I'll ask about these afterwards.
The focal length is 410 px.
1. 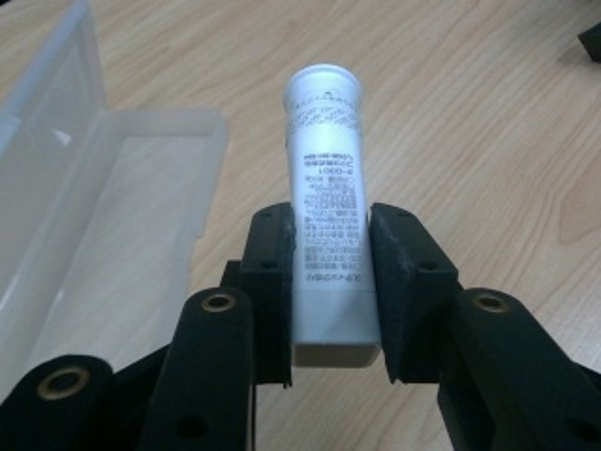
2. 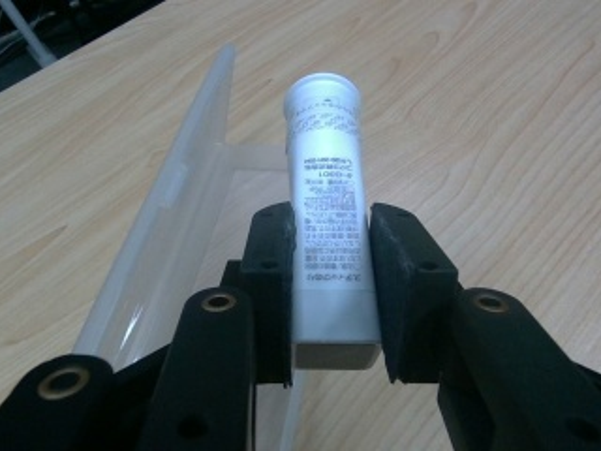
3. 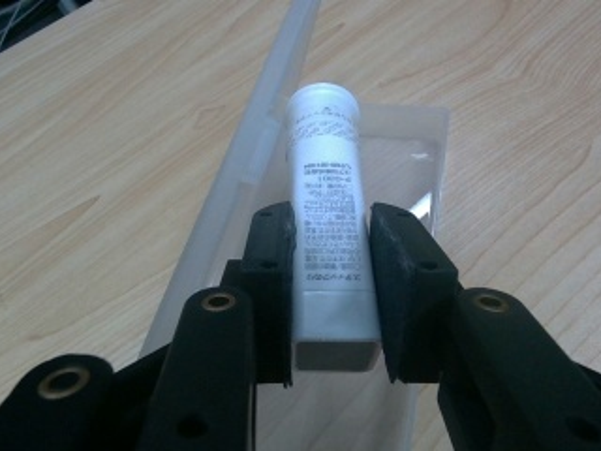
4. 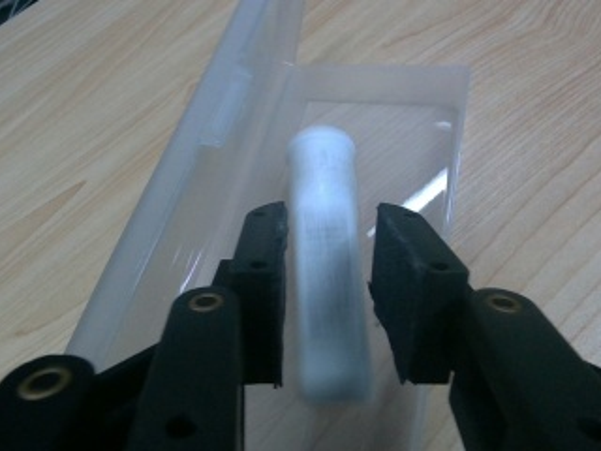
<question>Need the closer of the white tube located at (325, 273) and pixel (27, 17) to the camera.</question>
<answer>The white tube located at (325, 273).</answer>
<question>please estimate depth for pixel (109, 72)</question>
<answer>23.4 cm.</answer>
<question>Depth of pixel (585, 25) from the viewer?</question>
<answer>17.6 cm.</answer>
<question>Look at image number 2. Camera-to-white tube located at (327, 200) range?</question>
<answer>10.6 cm.</answer>
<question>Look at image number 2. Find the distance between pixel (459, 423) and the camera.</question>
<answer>7.0 cm.</answer>
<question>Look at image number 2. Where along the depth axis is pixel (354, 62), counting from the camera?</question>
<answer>30.3 cm.</answer>
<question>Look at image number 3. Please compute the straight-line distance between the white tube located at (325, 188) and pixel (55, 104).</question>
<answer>23.1 cm.</answer>
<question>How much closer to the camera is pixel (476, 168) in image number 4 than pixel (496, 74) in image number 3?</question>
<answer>5.2 cm.</answer>
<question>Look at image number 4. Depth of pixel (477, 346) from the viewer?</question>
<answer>6.5 cm.</answer>
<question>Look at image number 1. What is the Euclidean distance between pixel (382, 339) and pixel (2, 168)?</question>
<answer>14.3 cm.</answer>
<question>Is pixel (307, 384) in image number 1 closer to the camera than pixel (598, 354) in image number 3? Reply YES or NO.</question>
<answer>NO.</answer>
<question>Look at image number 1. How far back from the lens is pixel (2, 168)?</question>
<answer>14.3 cm.</answer>
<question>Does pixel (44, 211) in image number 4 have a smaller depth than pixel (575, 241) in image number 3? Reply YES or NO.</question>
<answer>NO.</answer>
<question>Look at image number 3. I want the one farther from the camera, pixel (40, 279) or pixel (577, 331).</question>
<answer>Pixel (40, 279).</answer>
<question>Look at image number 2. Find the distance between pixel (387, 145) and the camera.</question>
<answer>25.2 cm.</answer>
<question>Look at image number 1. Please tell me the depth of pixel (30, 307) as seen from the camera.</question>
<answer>18.9 cm.</answer>
